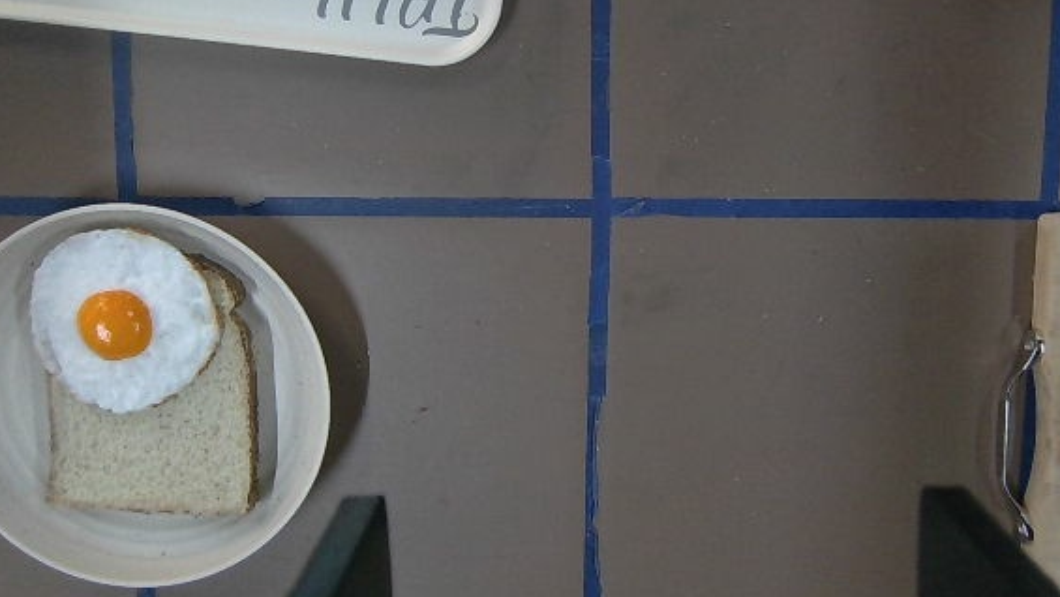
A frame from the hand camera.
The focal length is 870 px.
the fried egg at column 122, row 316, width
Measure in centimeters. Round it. 9
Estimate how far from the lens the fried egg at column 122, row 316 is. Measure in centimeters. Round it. 43
